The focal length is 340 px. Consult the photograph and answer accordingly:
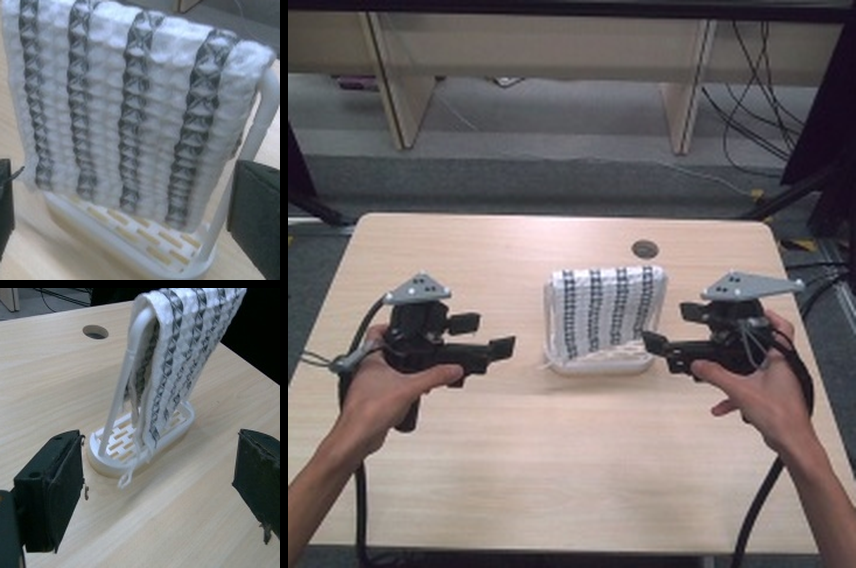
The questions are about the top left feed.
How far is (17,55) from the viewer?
19.4 cm

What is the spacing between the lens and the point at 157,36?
15.2cm

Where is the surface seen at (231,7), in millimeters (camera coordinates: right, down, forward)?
(464, -691, 1883)

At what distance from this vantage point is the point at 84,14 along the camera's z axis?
0.16 metres

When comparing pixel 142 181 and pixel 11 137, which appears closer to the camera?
pixel 142 181

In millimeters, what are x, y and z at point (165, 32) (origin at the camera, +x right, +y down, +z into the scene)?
(10, -46, 151)

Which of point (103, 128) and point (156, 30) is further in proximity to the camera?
point (103, 128)

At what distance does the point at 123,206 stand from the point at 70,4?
0.14m

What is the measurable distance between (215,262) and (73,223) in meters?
0.12

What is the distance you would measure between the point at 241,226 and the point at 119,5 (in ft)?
0.39

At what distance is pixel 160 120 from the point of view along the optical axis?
0.17 meters

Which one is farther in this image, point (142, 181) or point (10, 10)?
point (142, 181)

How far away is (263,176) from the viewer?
0.09 meters

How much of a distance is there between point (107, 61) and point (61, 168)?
10.5cm

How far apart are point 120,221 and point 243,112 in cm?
17.5

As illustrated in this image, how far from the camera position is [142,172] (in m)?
0.21

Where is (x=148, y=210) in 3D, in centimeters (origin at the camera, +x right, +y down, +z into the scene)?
(0.6, 5.0, 24.1)

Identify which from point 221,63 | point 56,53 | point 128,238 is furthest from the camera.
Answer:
point 128,238

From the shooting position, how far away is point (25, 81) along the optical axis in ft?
0.67

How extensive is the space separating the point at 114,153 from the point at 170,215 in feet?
0.20

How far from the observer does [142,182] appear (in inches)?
8.72

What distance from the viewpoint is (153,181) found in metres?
0.21

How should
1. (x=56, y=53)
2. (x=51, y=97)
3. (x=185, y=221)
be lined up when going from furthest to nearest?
(x=185, y=221)
(x=51, y=97)
(x=56, y=53)
